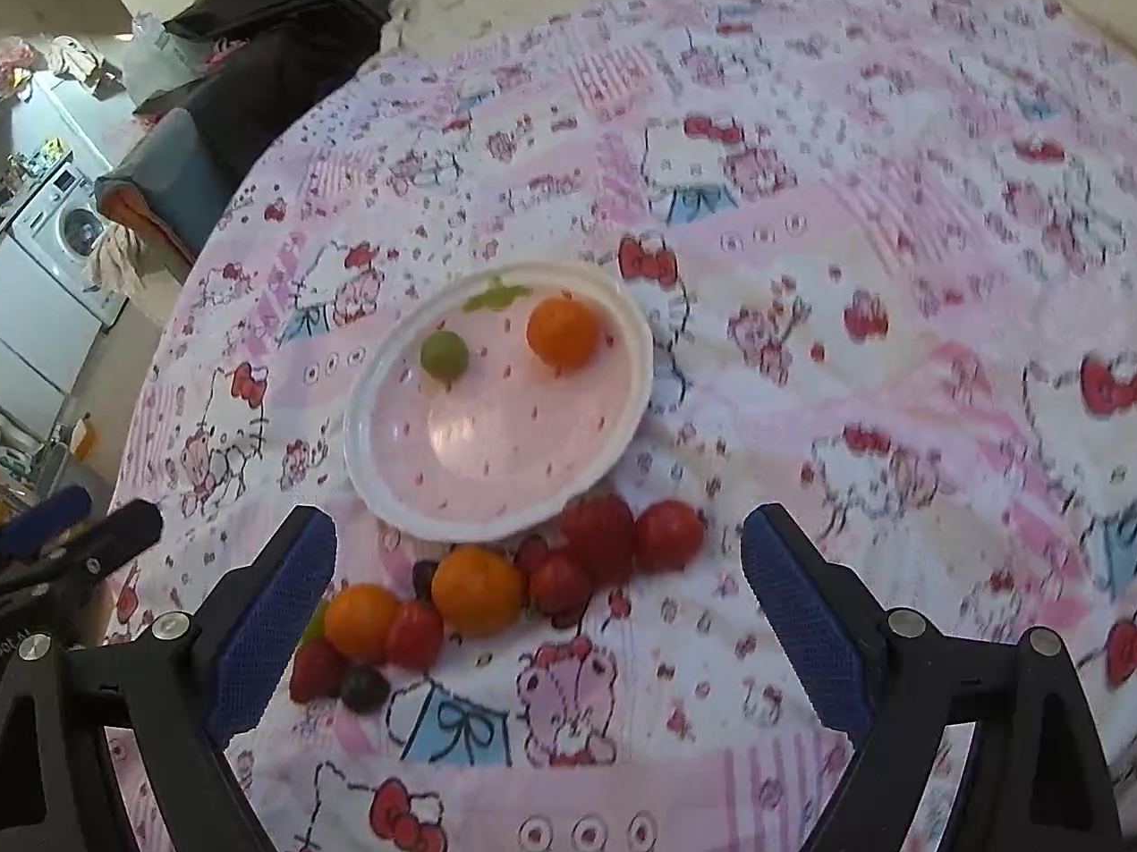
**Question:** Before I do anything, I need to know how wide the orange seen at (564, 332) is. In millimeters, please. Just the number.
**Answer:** 46

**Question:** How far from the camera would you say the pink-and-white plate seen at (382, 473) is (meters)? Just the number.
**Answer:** 0.32

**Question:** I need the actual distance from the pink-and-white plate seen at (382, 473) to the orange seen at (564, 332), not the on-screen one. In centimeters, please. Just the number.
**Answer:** 14

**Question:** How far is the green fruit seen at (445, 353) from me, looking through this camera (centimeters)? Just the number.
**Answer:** 36

